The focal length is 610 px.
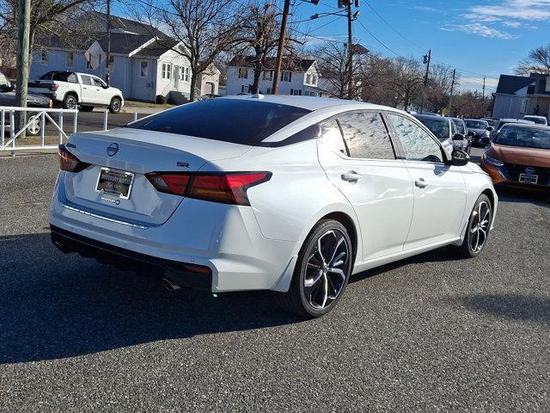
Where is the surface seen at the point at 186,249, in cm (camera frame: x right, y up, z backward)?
(-53, -26, -368)

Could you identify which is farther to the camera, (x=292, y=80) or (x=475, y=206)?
(x=292, y=80)

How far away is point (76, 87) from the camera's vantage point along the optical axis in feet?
94.1

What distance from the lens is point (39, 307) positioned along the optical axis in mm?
4211

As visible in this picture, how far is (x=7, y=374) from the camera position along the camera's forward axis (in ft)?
10.7

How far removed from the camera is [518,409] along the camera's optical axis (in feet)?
11.1

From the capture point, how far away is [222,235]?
3.67 m

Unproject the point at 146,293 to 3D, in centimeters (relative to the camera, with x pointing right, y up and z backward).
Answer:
(-99, -67, -470)

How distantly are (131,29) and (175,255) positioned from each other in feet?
200

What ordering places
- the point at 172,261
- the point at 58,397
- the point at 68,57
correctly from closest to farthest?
1. the point at 58,397
2. the point at 172,261
3. the point at 68,57

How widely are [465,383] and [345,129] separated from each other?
209 centimetres

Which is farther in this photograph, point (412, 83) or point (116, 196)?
point (412, 83)

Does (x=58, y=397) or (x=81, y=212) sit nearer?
(x=58, y=397)

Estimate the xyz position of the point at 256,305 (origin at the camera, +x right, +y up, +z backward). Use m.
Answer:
(-0.14, -0.77, -4.69)

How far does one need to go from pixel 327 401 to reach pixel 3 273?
2985 mm

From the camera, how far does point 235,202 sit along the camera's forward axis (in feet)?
12.1

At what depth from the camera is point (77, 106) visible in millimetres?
29609

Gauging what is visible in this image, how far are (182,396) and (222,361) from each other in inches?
19.5

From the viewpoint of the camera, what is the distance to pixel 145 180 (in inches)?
150

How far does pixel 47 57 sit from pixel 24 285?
5138 cm

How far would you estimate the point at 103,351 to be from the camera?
143 inches

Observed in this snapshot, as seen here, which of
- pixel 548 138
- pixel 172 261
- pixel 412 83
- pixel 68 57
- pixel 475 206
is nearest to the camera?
pixel 172 261

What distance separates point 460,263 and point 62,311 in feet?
13.8
